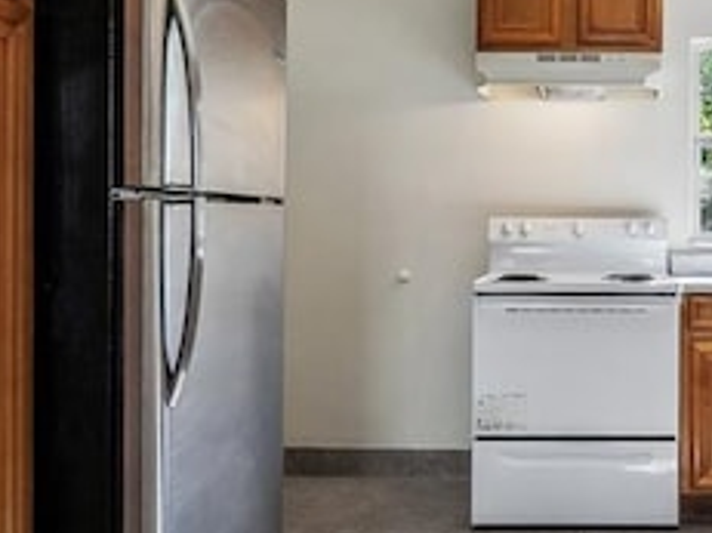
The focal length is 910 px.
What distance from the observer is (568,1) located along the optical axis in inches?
145

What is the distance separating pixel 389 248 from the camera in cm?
435

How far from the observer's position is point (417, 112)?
4276 millimetres

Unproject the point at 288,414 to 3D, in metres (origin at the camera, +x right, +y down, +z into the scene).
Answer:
(-0.27, 0.68, 4.51)

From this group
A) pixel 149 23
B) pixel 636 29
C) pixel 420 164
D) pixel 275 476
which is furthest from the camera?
pixel 420 164

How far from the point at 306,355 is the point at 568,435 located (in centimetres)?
147

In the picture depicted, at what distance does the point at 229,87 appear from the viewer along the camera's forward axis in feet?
7.62

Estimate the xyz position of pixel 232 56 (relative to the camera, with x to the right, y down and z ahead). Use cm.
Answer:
(-27, -51, 232)

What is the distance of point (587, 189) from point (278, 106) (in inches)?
74.1

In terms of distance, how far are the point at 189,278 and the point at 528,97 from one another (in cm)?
240

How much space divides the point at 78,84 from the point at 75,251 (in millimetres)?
338

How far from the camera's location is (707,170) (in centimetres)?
397

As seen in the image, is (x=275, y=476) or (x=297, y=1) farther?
(x=297, y=1)

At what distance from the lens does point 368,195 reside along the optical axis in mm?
4362

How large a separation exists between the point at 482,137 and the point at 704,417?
163 cm

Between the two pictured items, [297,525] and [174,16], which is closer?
[174,16]

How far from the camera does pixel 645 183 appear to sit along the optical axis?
13.1 ft

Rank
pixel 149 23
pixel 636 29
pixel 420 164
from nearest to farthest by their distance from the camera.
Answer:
pixel 149 23 < pixel 636 29 < pixel 420 164

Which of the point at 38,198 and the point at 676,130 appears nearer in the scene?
the point at 38,198

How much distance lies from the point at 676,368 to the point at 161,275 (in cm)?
205

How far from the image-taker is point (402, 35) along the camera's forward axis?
428cm

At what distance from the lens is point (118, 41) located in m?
2.03

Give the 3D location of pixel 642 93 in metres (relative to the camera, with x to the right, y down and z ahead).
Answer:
(1.28, -0.78, 3.90)
